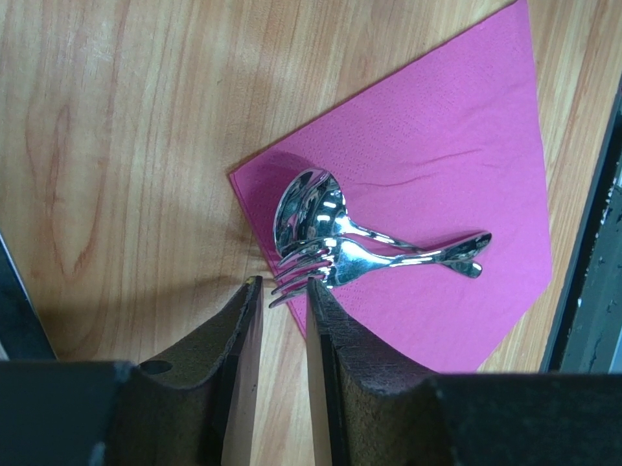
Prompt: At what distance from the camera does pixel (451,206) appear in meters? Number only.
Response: 0.229

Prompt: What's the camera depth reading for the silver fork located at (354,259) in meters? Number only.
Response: 0.181

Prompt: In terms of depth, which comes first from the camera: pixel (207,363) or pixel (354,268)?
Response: pixel (207,363)

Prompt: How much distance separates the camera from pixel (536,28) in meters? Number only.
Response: 0.248

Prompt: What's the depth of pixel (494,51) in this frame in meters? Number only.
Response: 0.225

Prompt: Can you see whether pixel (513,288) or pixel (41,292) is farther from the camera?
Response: pixel (513,288)

